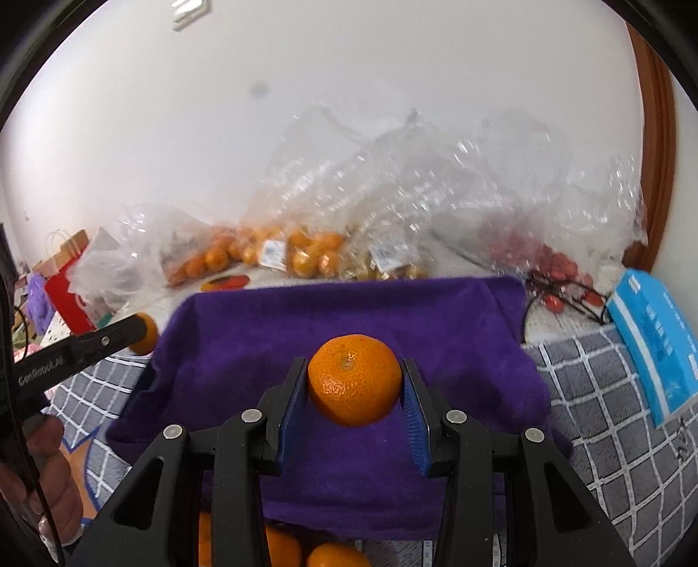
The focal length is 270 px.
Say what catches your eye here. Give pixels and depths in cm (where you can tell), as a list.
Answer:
- purple towel (306, 332): 26.1 cm
- blue tissue pack (650, 340)
- larger dimpled orange (354, 380): 9.5 cm
- red paper bag (66, 297)

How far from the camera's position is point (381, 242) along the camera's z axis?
302mm

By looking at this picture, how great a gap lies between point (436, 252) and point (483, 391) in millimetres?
158

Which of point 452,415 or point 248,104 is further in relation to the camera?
point 248,104

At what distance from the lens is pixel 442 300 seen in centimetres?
24.8

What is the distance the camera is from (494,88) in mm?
247

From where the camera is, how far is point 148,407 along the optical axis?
17.5 cm

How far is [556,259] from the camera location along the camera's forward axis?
25.9 cm

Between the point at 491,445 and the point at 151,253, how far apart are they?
418 mm

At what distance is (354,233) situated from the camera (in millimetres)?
329

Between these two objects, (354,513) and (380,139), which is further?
(380,139)

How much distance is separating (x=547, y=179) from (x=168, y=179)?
1.964 ft

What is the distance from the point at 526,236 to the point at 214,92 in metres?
0.491

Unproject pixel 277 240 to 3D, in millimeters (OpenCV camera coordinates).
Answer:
(-107, -79, 356)

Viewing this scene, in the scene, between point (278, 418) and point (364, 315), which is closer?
point (278, 418)

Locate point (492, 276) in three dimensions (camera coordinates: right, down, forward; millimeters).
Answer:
(146, -22, 258)

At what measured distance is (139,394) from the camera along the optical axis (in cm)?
17.6

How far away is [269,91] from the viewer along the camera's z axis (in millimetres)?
298
